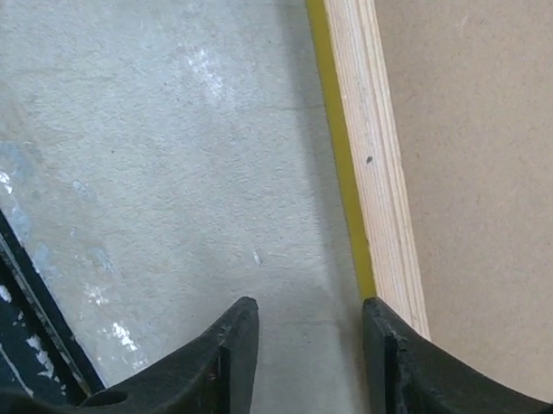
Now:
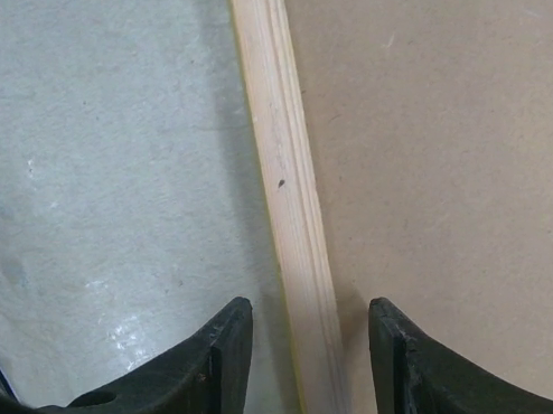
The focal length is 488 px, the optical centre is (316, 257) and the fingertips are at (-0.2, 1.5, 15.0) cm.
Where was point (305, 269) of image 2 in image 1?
[392, 241]
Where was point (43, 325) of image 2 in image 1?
[126, 307]
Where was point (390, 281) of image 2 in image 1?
[464, 254]
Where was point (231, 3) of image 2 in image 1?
out of view
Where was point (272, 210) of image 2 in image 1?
[360, 186]
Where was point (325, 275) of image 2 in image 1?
[409, 247]
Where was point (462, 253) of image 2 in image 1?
[530, 225]
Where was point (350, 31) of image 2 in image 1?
[426, 11]
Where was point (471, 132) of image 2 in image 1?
[538, 109]
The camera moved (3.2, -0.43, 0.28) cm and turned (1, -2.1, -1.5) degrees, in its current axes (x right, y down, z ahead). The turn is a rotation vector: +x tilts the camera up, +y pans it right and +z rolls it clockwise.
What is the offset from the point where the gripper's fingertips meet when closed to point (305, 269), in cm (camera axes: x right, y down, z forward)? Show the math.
Same point in image 1: (392, 241)
Lens distortion: small
Corrected for the turn = (392, 241) rotated by (-1, 2.1, 1.5) degrees = (411, 252)
Parallax in x = 411 - 305 = 106 px
Pixels from centre = 411 - 316 = 95 px
Depth = (focal length * move right - pixels from centre * move ahead) / parallax = (488 * 3.2 - 95 * 0.28) / 106 = (1561.6 - 26.6) / 106 = 1535 / 106 = 14.5 cm
Right of the camera = (x - centre x) * depth / focal length = (305 - 316) * 14.5 / 488 = -0.3 cm
Down from the camera = (y - centre y) * depth / focal length = (269 - 257) * 14.5 / 488 = 0.4 cm
Offset = (right, down, depth) - fingertips = (-0.3, 0.4, 14.5) - (-0.2, 1.5, 15.0) = (-0.1, -1.1, -0.5) cm
Between the fingers? maybe
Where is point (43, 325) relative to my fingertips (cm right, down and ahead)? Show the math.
Same point in image 1: (126, 307)
Lens distortion: small
Corrected for the turn = (126, 307) rotated by (-1, 2.1, 1.5) degrees = (145, 310)
Parallax in x = 145 - 43 = 102 px
Pixels from centre = 145 - 316 = -171 px
Depth = (focal length * move right - pixels from centre * move ahead) / parallax = (488 * 3.2 - (-171) * 0.28) / 102 = (1561.6 - (-47.88)) / 102 = 1609.48 / 102 = 15.8 cm
Right of the camera = (x - centre x) * depth / focal length = (43 - 316) * 15.8 / 488 = -8.8 cm
Down from the camera = (y - centre y) * depth / focal length = (325 - 257) * 15.8 / 488 = 2.2 cm
Offset = (right, down, depth) - fingertips = (-8.8, 2.2, 15.8) - (-0.2, 1.5, 15.0) = (-8.6, 0.7, 0.8) cm
Between the fingers? no
